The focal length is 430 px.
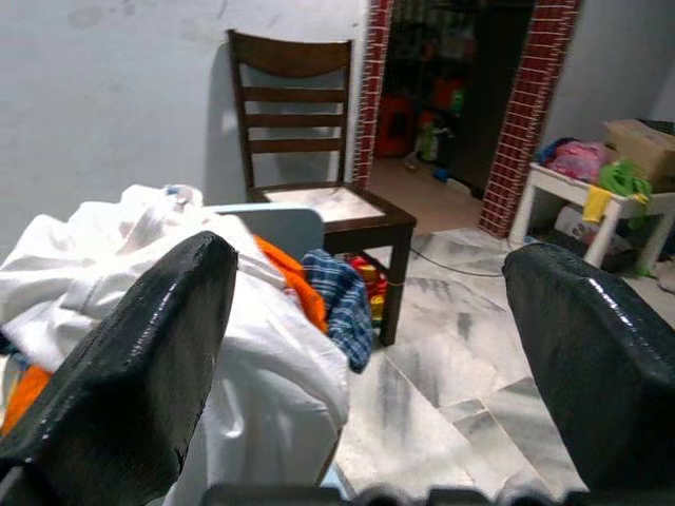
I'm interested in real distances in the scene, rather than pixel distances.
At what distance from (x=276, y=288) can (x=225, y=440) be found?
0.511 feet

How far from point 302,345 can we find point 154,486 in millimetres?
261

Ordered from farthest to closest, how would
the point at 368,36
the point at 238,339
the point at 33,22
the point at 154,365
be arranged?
the point at 368,36 → the point at 33,22 → the point at 238,339 → the point at 154,365

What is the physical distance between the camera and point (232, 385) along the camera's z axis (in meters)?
0.285

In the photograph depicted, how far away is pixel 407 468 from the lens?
3.153 feet

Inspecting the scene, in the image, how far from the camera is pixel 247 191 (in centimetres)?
128.7

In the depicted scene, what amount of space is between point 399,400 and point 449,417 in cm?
13.5

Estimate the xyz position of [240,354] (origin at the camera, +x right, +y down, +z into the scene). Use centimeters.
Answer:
(-6.3, 7.0, 28.2)

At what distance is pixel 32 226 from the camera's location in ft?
1.301

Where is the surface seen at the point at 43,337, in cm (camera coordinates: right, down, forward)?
(-21.9, 6.7, 31.9)

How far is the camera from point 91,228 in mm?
412

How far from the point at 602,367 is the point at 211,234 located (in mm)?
77

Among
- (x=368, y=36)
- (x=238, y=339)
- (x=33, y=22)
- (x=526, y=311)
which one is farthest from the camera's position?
(x=368, y=36)

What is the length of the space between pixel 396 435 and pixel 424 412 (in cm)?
11.2

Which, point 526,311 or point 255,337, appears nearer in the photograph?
point 526,311

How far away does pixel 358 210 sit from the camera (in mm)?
1185

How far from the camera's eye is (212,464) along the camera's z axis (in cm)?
28.0

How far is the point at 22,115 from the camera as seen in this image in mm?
1056

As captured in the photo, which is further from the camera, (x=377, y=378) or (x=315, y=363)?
(x=377, y=378)

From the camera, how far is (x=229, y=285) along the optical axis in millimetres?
98

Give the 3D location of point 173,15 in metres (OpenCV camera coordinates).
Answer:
(-0.425, -0.613, 1.113)

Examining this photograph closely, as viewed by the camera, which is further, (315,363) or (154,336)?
(315,363)

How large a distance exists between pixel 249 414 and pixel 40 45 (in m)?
1.143
